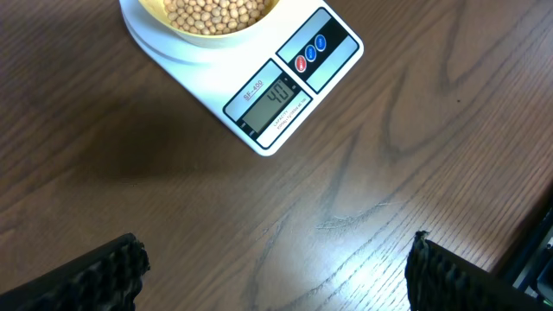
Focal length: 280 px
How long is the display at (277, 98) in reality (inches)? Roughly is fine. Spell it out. Two inches
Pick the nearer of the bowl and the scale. The bowl
